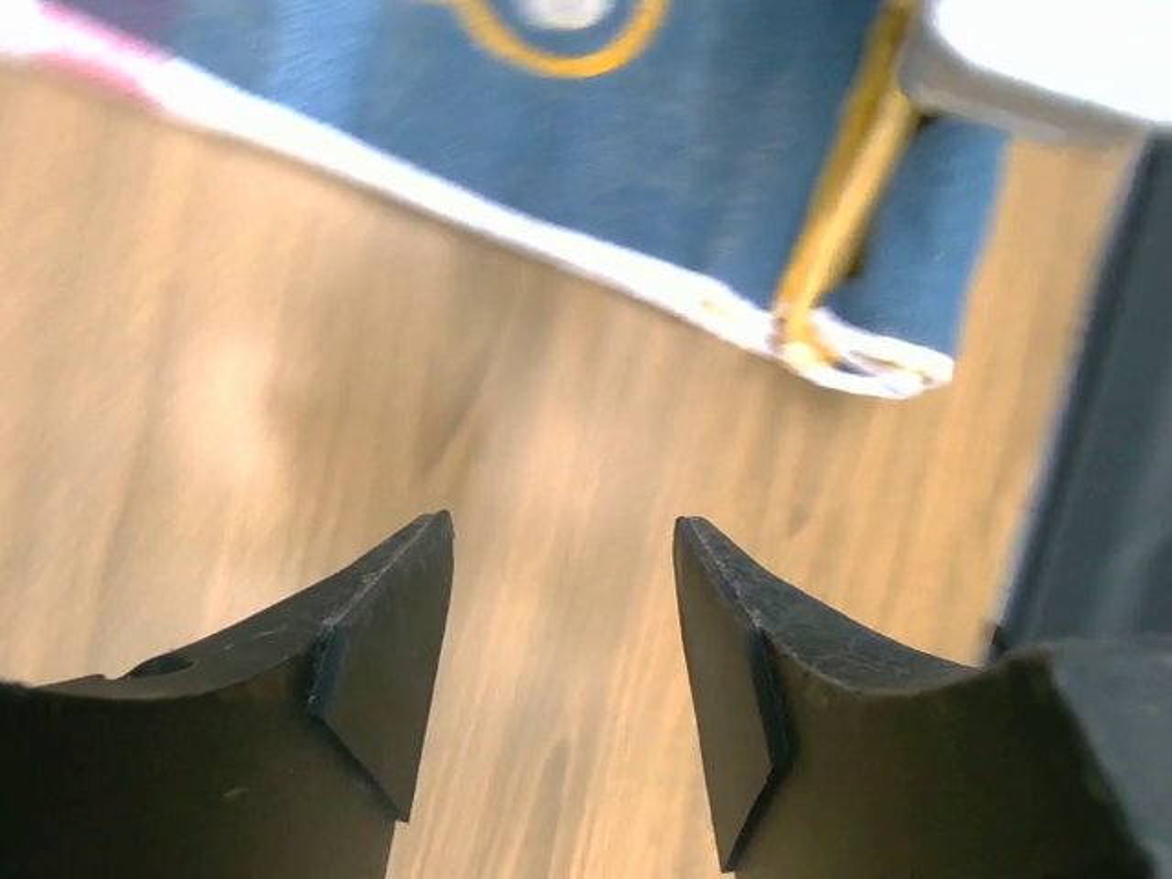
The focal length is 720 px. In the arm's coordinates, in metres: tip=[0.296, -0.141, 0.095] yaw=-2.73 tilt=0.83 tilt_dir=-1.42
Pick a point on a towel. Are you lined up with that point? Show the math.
Towel: at (636, 141)
Going straight down, the gripper lands at: (501, 476)
Offset right in the picture ≈ 0.043 m
Offset up in the picture ≈ 0.104 m
Picture right, in the arm's axes = (cos(yaw), sin(yaw)) = (cos(-2.73), sin(-2.73)) = (-0.916, -0.400)
Picture up, in the arm's axes = (-sin(yaw), cos(yaw)) = (0.400, -0.916)
Move = offset right × picture right + offset up × picture up = 0.043 × (-0.916, -0.400) + 0.104 × (0.400, -0.916) = (0.002, -0.112) m
New position = tip + move = (0.296, -0.141) + (0.002, -0.112) = (0.298, -0.253) m
Length of the move = √(0.002² + (-0.112)²) = 0.112 m
Lined up (within 0.02 m)? 0.112 ≥ 0.02, so no
